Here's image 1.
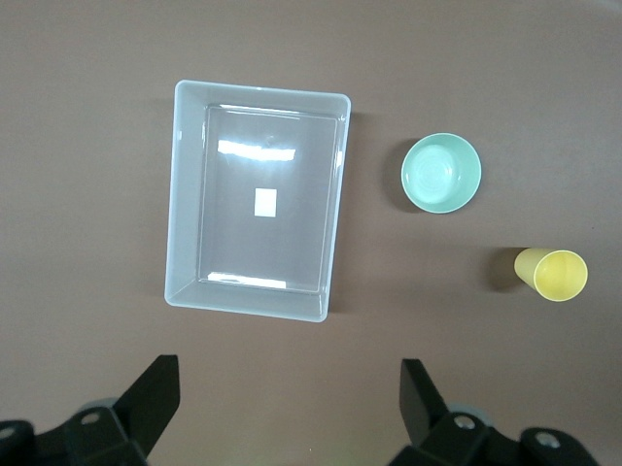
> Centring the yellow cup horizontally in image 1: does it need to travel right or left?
left
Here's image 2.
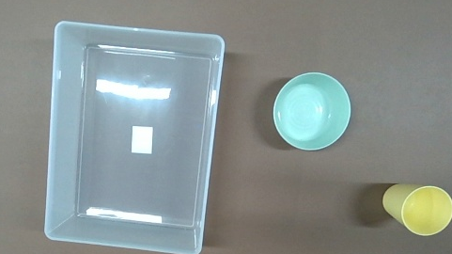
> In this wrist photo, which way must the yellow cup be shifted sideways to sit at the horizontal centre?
left
